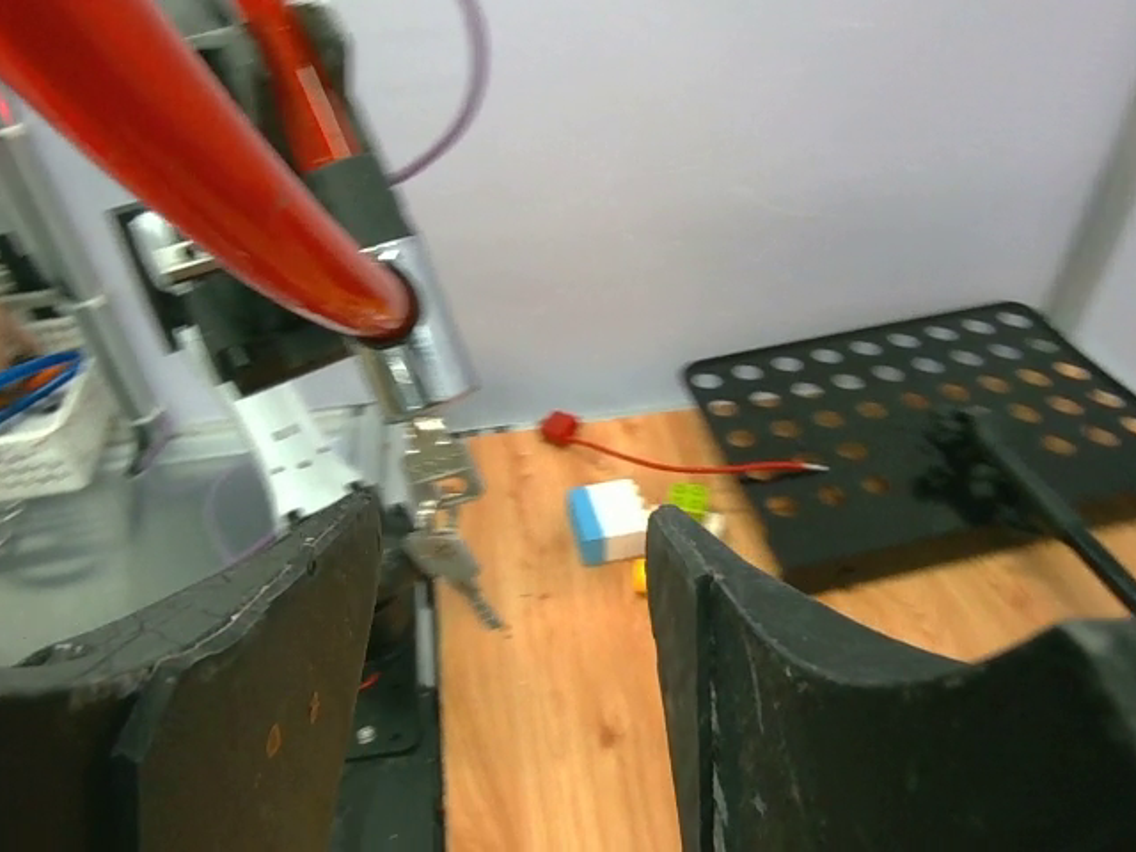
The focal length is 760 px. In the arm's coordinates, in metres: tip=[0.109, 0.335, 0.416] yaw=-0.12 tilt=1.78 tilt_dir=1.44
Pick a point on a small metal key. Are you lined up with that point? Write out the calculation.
Small metal key: at (441, 554)
Where the gripper would land if lowered straight down: below the image
Gap right in the image: about -0.021 m
Gap up in the image: about 0.026 m
Image right, in the arm's axes = (cos(yaw), sin(yaw)) = (cos(-0.12), sin(-0.12)) = (0.993, -0.120)
Image up, in the arm's axes = (-sin(yaw), cos(yaw)) = (0.120, 0.993)
Move = gap right * image right + gap up * image up = -0.021 * (0.993, -0.120) + 0.026 * (0.120, 0.993) = (-0.018, 0.028) m
Goal = tip + move = (0.109, 0.335) + (-0.018, 0.028) = (0.091, 0.363) m
Length of the move = sqrt((-0.018)^2 + 0.028^2) = 0.033 m
Lined up (within 0.02 m)? 0.033 >= 0.02, so no
